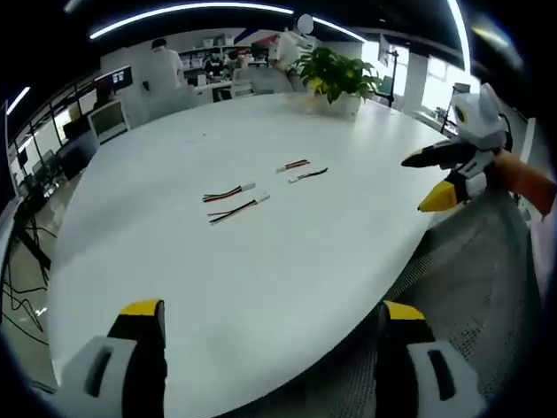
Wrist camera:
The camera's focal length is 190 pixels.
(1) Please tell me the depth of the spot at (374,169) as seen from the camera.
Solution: 38.4cm
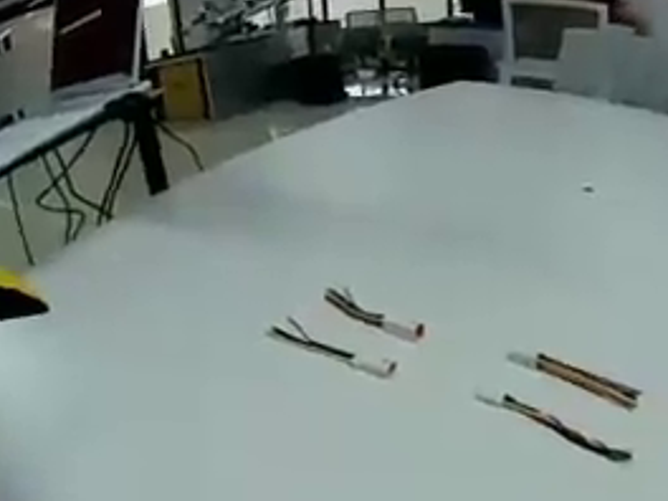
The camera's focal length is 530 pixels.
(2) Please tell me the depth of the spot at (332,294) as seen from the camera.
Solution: 40.0cm
